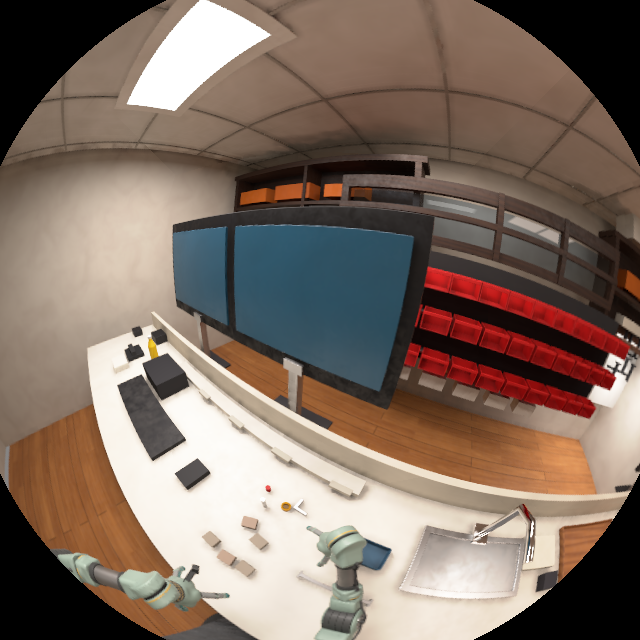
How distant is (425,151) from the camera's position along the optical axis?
5.240 feet

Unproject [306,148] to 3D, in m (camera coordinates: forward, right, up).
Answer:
(2.046, -0.167, 2.117)

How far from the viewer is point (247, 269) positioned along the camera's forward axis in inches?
34.95

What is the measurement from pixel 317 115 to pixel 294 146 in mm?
840

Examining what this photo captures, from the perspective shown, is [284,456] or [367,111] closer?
[284,456]

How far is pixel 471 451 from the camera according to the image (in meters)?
1.640

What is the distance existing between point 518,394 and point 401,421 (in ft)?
4.515

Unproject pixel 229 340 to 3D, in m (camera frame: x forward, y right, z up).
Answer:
(3.535, -1.597, -0.362)

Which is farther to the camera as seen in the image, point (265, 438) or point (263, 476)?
point (265, 438)

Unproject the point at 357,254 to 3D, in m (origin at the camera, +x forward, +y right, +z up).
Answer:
(0.618, 0.113, 0.197)

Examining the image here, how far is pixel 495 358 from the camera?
1326 mm

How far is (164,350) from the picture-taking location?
1.481 m

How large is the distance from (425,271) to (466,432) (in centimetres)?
251.9

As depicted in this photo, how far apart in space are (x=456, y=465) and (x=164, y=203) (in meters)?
4.446

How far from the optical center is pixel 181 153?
1742 millimetres

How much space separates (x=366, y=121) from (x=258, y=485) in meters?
2.605

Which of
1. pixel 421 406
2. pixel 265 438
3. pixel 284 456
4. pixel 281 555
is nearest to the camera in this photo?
pixel 281 555

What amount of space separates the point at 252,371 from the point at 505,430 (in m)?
3.658

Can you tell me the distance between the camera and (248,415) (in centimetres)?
100.2

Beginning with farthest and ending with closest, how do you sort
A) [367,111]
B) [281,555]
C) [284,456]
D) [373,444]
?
[373,444]
[367,111]
[284,456]
[281,555]

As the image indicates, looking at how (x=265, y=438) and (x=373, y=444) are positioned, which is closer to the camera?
(x=265, y=438)

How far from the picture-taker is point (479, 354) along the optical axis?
1.402m

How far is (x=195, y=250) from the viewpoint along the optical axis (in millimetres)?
1103
